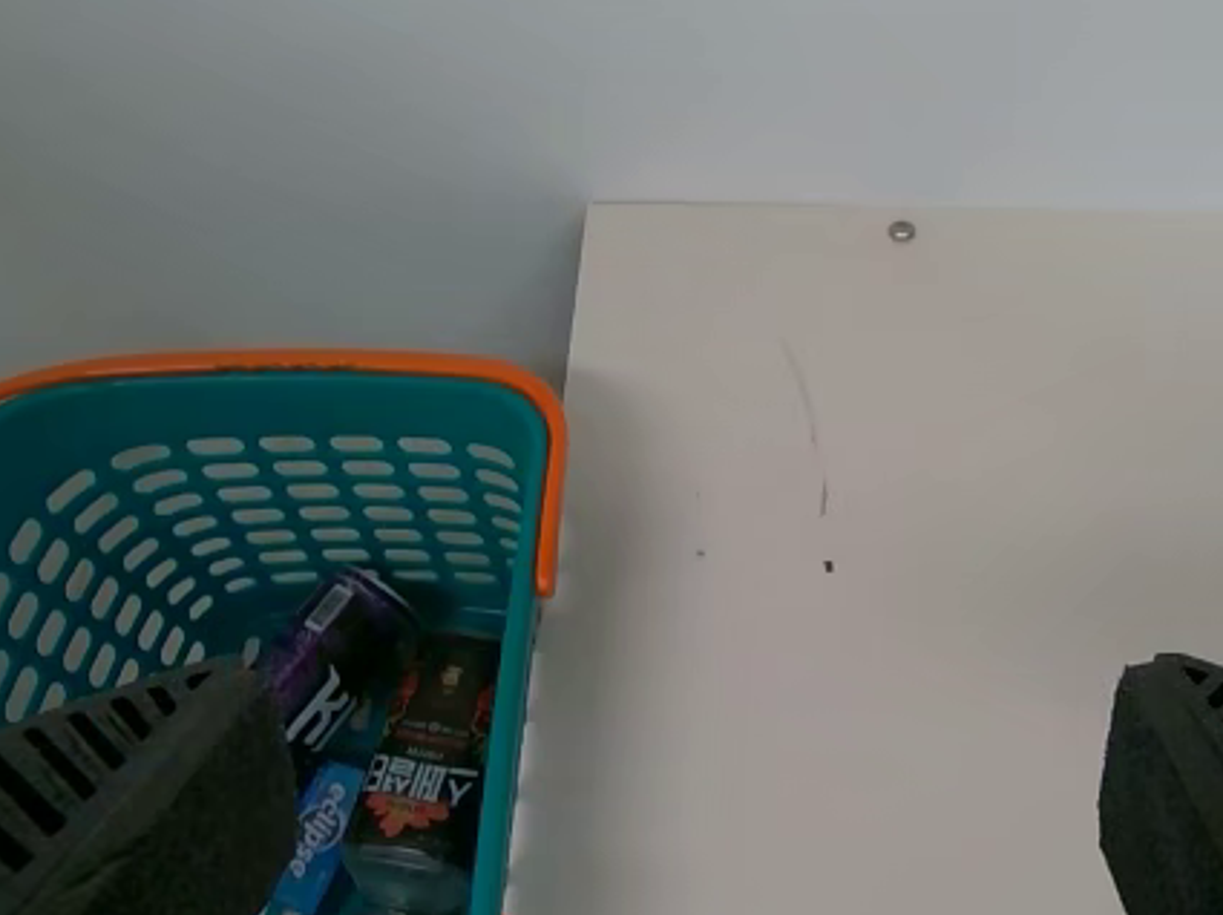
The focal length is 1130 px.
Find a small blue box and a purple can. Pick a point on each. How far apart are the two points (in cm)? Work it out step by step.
Small blue box: at (326, 807), depth ≈ 56.6 cm
Purple can: at (346, 648), depth ≈ 57.2 cm
Gap in the image plane ≈ 8.0 cm
Depth gap = 57.2 − 56.6 = 0.6 cm
Straight-line distance = √(gap in the image plane² + depth gap²) = √(8.0² + 0.6²) = 8.0 cm
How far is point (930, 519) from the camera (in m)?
0.514
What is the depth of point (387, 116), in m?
0.554
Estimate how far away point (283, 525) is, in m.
0.587
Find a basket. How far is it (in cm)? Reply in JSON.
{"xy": [107, 522], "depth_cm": 53.7}
